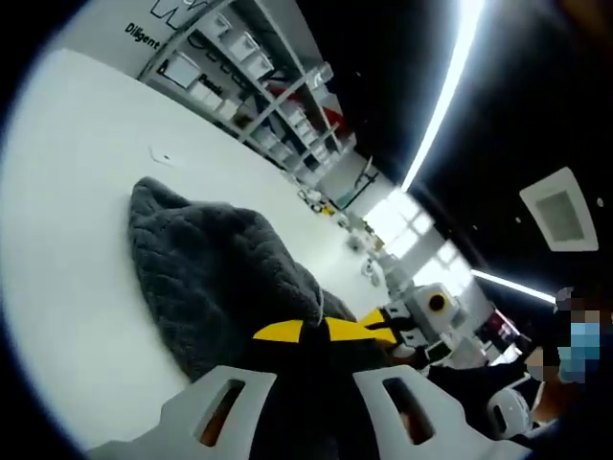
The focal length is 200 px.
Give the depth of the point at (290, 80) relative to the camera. 8.3 feet
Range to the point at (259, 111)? 9.2 feet
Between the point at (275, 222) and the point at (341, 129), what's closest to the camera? the point at (275, 222)
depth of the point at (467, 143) 7.7 feet
